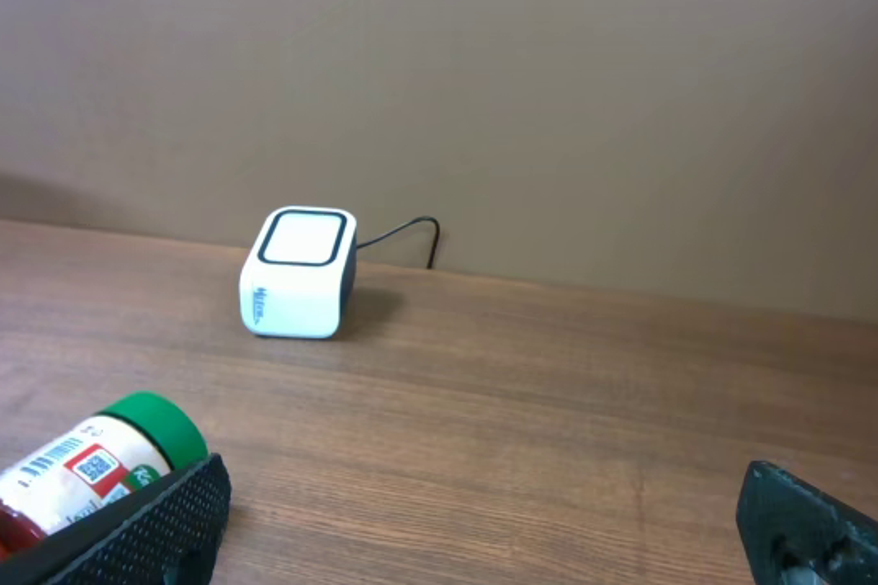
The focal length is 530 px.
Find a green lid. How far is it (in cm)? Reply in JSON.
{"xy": [146, 409], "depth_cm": 28.7}
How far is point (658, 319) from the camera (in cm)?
57.4
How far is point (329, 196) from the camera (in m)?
0.625
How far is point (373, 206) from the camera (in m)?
0.623
